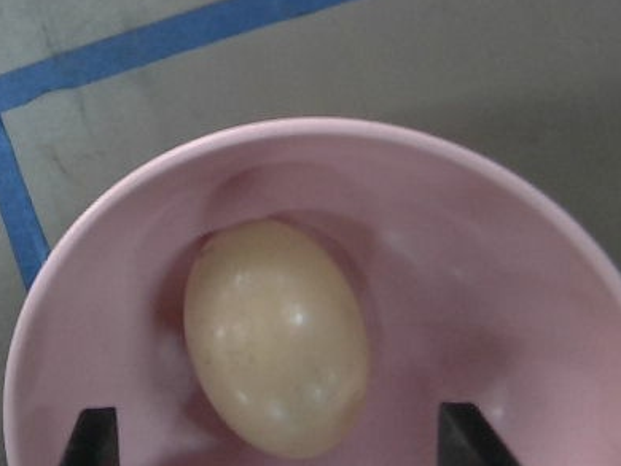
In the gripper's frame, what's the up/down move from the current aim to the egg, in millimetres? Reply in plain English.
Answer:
Around 22 mm up, I think.
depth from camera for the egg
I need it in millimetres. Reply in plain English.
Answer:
170 mm or so.
